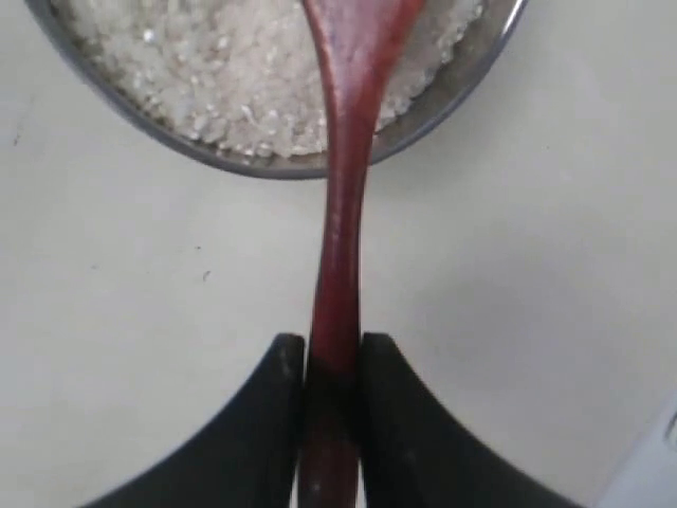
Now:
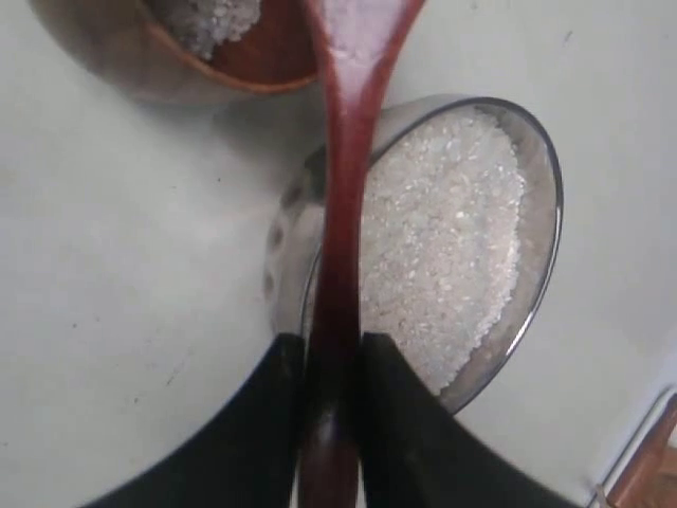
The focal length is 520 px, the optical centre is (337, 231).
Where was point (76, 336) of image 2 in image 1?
out of view
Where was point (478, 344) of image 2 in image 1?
[448, 58]
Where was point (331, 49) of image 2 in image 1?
moved
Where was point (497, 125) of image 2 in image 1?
out of view
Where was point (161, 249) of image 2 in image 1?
out of view
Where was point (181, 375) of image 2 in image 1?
[28, 132]
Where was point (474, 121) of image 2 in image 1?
out of view
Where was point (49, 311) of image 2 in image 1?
out of view
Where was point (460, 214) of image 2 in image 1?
out of view
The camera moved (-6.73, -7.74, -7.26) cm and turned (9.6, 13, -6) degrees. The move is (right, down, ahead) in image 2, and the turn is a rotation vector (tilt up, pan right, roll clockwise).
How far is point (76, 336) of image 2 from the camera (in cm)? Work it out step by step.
Match in image 1: out of view, so can't triangulate
Depth by eye ≈ 18.8 cm
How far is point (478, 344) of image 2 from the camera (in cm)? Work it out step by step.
Match in image 1: (448, 58)
Lens distortion: small
Corrected for the turn = (448, 58) rotated by (-9.6, -13, 6) degrees = (338, 159)
Parallax in y = 159 - 344 = -185 px
Pixels from centre = 159 - 231 = -72 px
Depth = (focal length × move down - pixels from centre × move ahead) / parallax = (520 × (-7.74) - (-72) × (-7.26)) / (-185) = (-4024.8 - 522.72) / (-185) = -4547.52 / (-185) = 24.6 cm
